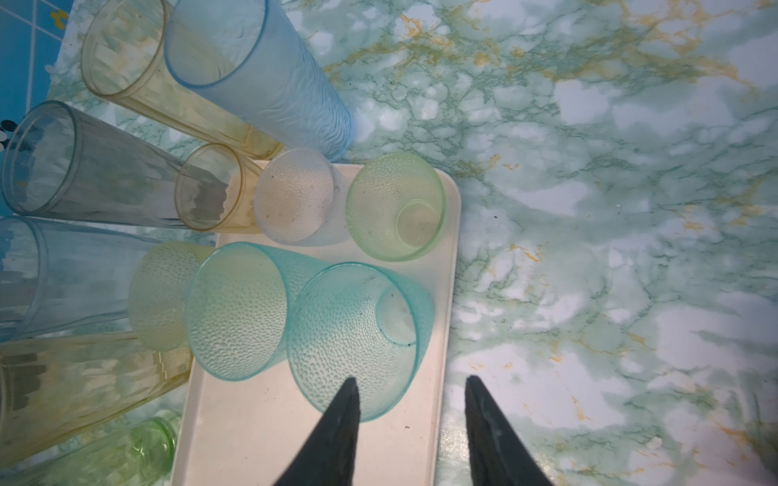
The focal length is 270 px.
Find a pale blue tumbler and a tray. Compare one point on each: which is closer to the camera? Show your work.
Pale blue tumbler: pixel (252, 85), depth ≈ 17.6 cm
Tray: pixel (249, 420), depth ≈ 28.3 cm
Depths: 17.6 < 28.3
Closer: pale blue tumbler
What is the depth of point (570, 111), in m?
0.250
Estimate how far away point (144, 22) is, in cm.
22.0
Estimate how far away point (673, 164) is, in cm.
22.5
